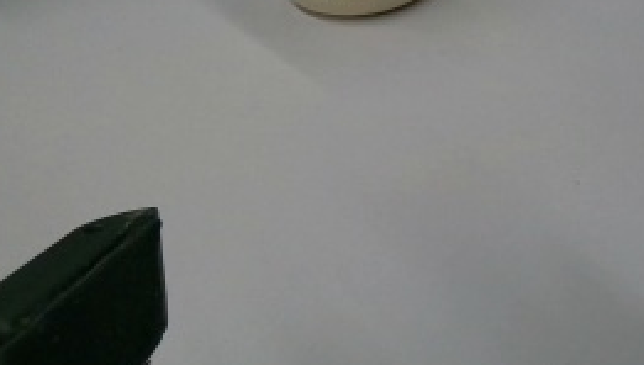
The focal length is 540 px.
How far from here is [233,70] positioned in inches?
11.43

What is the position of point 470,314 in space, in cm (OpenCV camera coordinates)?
(4.7, 4.2, 16.5)

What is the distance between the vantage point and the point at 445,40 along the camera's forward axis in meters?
0.275

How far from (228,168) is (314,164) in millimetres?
38

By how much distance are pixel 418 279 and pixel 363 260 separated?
2.1 centimetres

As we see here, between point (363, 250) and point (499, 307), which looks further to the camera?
point (363, 250)

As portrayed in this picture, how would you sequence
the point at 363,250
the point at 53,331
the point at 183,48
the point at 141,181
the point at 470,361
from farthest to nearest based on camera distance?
1. the point at 183,48
2. the point at 141,181
3. the point at 363,250
4. the point at 470,361
5. the point at 53,331

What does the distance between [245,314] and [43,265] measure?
11.5cm

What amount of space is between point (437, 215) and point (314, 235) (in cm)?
4.6

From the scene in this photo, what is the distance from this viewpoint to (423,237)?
0.190 meters

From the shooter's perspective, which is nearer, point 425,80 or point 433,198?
point 433,198

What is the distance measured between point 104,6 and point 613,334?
1.181ft

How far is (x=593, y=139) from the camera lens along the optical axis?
8.12 inches

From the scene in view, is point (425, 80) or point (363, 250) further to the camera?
point (425, 80)

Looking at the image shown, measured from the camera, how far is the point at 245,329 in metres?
0.179

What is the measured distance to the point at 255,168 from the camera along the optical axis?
23.2cm

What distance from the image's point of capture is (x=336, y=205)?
209mm

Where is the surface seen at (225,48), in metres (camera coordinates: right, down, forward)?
(-0.053, -0.075, 0.307)

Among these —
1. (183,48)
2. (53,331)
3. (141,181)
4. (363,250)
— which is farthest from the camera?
(183,48)

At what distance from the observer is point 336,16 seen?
0.311 metres

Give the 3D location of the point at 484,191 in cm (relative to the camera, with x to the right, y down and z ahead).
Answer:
(6.2, 0.3, 19.9)

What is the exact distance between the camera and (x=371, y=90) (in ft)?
0.840

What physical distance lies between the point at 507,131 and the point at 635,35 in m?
0.097
